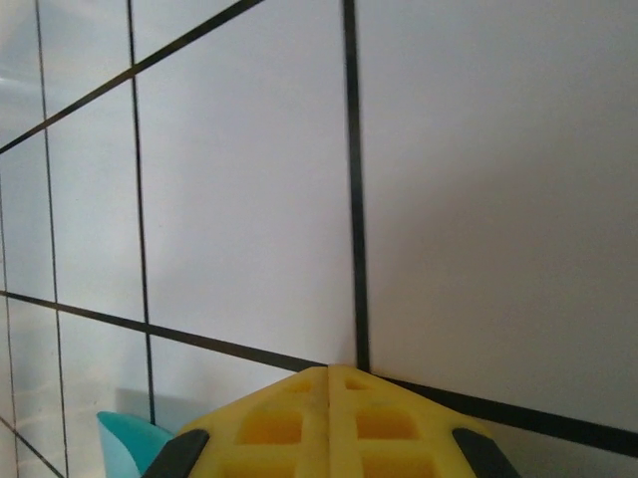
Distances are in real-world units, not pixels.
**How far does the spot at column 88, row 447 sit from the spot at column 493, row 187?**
0.227 m

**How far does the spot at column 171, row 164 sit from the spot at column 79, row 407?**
0.151 m

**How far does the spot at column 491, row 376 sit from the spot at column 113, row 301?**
0.157 m

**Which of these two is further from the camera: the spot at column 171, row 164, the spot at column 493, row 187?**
the spot at column 171, row 164

